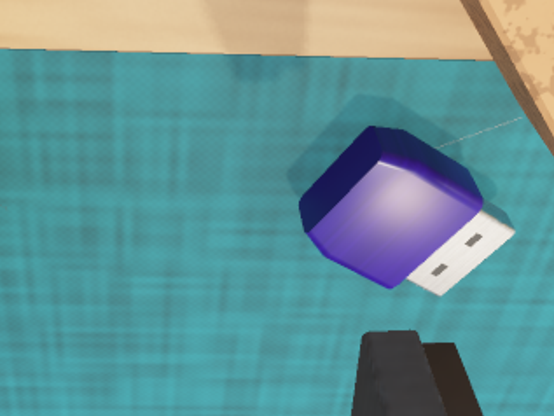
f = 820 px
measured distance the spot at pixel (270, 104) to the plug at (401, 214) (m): 0.030
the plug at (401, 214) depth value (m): 0.148
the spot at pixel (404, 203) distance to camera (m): 0.146
